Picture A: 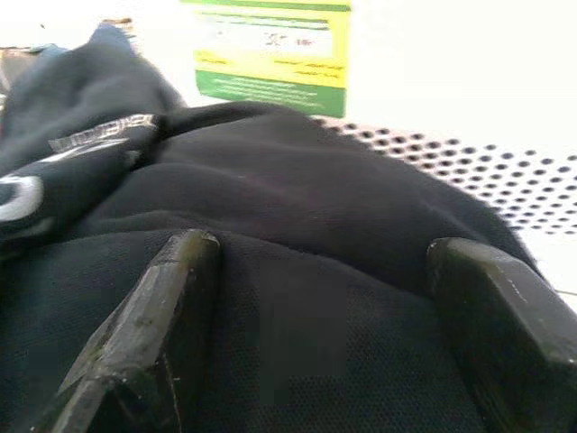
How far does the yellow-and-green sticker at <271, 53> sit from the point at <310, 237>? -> 94 millimeters
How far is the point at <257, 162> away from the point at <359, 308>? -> 59 millimeters
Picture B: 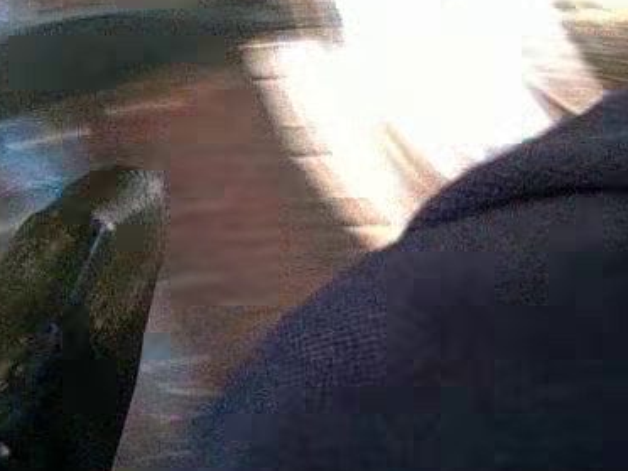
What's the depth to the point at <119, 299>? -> 78 millimeters
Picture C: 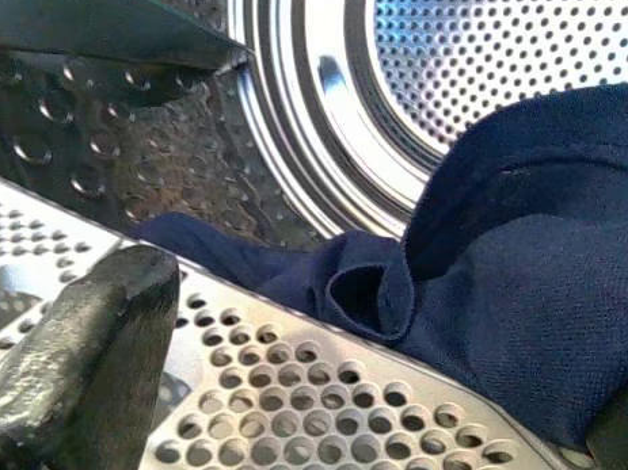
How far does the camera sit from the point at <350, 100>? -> 587 millimeters
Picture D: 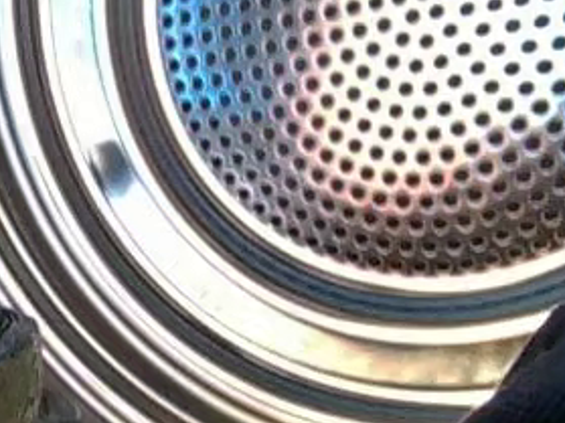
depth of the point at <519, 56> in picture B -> 482 millimeters
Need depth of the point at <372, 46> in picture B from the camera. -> 484 millimeters
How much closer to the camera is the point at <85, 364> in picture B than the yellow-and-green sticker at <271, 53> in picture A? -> 84 millimeters
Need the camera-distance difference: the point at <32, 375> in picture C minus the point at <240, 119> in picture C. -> -515 millimeters
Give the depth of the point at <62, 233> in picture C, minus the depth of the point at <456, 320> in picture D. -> -304 millimeters
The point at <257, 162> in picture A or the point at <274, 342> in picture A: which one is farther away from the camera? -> The point at <257, 162> in picture A
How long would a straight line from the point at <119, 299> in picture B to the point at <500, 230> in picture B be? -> 43 millimeters
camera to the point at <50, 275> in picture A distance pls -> 91 millimeters
